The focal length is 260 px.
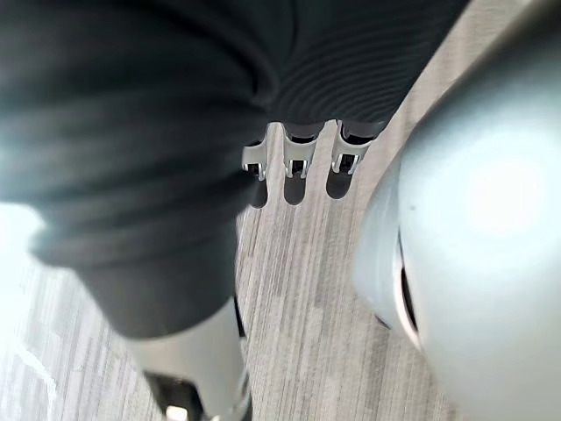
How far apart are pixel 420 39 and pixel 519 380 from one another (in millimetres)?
94

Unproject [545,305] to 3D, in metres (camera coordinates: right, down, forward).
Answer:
(0.061, 0.019, 0.058)

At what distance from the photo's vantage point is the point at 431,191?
7.7 cm

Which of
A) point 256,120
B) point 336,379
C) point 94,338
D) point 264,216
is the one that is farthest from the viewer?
point 94,338

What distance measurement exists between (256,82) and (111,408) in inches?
48.24

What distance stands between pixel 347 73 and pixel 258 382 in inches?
29.44

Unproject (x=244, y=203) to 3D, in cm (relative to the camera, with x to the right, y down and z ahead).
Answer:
(-0.7, -0.4, 6.6)

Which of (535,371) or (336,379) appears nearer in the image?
(535,371)

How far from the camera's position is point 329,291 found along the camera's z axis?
609 mm

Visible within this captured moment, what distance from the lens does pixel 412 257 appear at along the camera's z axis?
0.287 ft

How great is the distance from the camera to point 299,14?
0.178 feet

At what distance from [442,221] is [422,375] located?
564 mm

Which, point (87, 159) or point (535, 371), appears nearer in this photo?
point (87, 159)

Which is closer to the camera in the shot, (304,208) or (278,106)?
(278,106)

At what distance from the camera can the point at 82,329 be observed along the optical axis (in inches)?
41.94

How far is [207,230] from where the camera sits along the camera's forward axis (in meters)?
0.057

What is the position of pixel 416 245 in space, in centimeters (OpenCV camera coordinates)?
(4.6, 0.8, 8.4)

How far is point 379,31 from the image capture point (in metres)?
0.062

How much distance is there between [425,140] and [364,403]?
0.627 meters

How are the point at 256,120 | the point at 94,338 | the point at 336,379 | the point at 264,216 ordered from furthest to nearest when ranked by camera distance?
the point at 94,338
the point at 264,216
the point at 336,379
the point at 256,120

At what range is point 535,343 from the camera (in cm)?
6.2

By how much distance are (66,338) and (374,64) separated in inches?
58.86

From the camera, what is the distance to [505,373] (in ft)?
0.238
